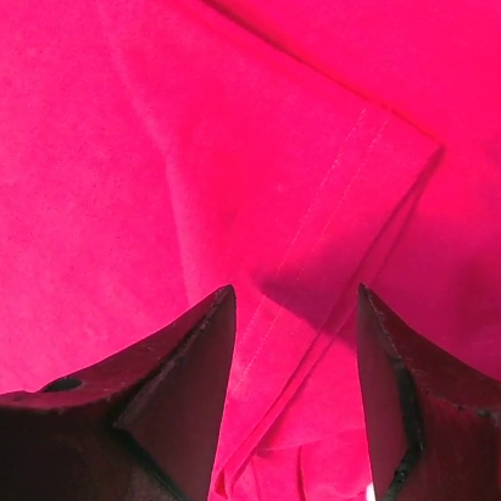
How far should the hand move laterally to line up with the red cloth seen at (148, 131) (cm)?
4.7 cm to the left.

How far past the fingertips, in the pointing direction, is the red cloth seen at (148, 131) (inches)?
1.6 in.

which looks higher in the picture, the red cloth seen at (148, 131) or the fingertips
The red cloth seen at (148, 131).

